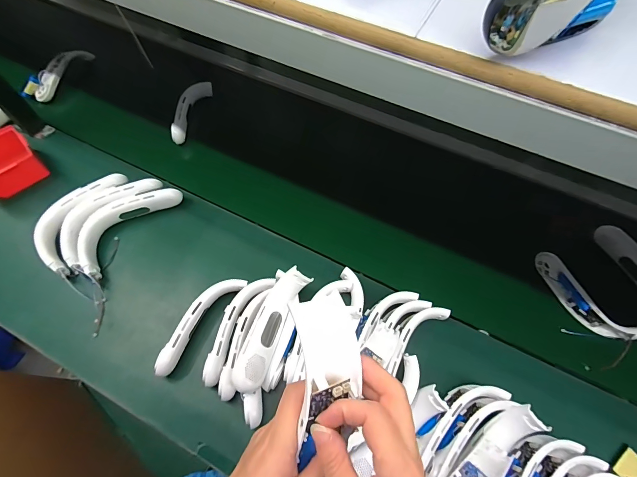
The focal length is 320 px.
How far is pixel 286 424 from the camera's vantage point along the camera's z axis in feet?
0.74

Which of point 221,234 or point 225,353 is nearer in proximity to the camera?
point 225,353

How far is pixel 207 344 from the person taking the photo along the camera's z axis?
555 millimetres

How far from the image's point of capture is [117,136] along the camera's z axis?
820mm

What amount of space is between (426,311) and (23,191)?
2.850 feet

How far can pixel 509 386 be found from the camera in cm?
55.6

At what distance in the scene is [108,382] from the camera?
539 millimetres

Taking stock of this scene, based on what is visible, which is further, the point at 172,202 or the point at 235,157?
the point at 235,157

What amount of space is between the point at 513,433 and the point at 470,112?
779mm

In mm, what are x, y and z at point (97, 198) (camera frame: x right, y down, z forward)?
(-441, -80, 643)

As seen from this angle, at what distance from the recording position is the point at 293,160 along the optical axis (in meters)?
0.94

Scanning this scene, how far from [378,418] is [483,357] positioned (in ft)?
1.54

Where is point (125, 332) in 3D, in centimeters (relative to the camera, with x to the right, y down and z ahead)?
(-34.5, 16.9, 57.5)

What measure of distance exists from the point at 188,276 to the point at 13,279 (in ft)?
0.99

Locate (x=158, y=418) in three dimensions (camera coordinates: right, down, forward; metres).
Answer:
(-0.256, 0.288, 0.515)

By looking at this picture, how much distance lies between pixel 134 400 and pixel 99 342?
0.411 feet

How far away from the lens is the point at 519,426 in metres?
0.48

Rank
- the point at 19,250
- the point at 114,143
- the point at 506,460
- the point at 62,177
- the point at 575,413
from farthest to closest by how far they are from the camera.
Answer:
the point at 114,143 → the point at 62,177 → the point at 19,250 → the point at 575,413 → the point at 506,460

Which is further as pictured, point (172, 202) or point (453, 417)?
point (172, 202)

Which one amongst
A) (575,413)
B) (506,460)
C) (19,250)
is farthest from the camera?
(19,250)

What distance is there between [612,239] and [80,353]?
3.390 ft

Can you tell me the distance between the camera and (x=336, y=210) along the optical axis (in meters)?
0.93

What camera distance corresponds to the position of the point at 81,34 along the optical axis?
87.0cm
